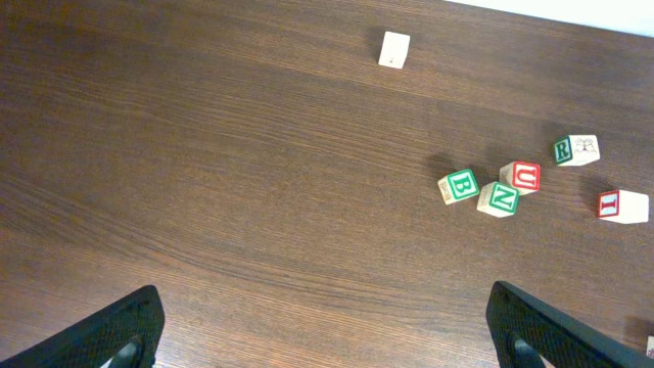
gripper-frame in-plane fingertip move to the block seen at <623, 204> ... right 0.327 m and down 0.107 m
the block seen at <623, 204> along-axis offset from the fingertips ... 0.246 m
